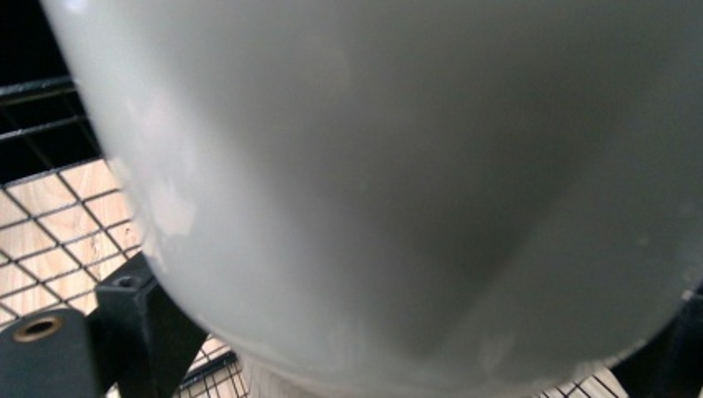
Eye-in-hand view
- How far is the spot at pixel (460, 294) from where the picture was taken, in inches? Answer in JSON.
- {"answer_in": 2.2}
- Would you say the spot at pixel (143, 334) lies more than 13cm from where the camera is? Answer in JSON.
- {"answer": false}
